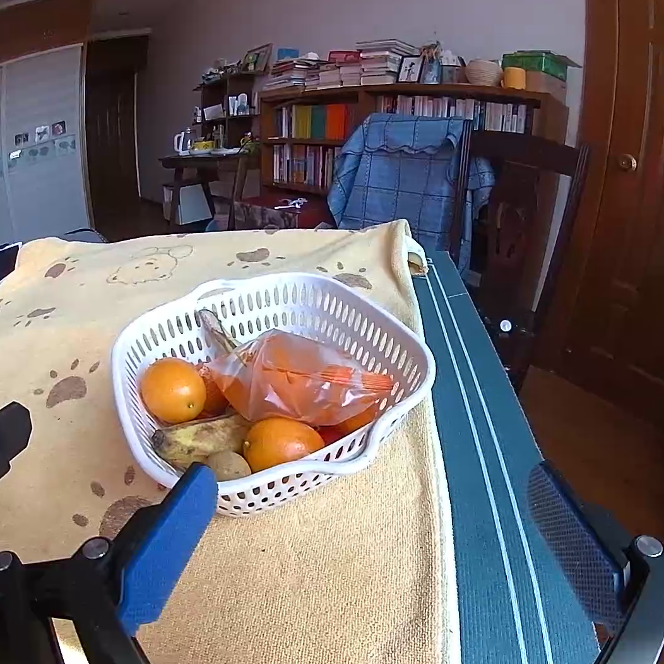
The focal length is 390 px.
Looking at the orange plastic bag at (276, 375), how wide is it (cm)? About 4.2 cm across.
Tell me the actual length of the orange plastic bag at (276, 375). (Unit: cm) 10.5 cm.
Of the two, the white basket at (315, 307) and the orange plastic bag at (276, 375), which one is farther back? My answer is the white basket.
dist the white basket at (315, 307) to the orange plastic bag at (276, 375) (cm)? About 11.8 cm.
